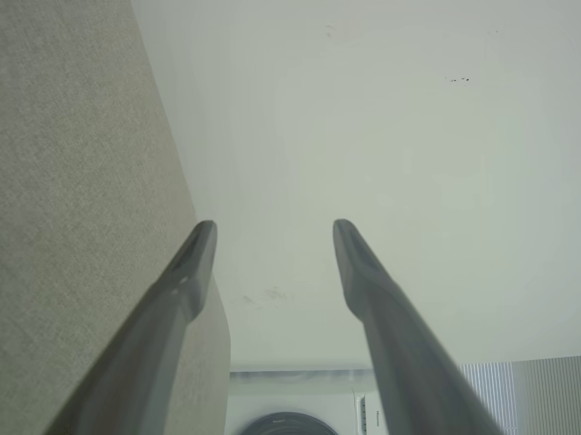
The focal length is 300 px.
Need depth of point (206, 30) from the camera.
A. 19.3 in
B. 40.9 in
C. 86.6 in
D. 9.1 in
A

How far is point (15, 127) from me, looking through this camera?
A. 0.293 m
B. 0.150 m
B

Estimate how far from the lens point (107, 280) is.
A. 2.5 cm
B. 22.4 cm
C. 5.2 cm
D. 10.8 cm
B

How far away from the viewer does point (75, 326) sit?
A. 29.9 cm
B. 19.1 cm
B

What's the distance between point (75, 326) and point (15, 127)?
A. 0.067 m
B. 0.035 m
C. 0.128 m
C

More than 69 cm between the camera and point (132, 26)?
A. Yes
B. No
B

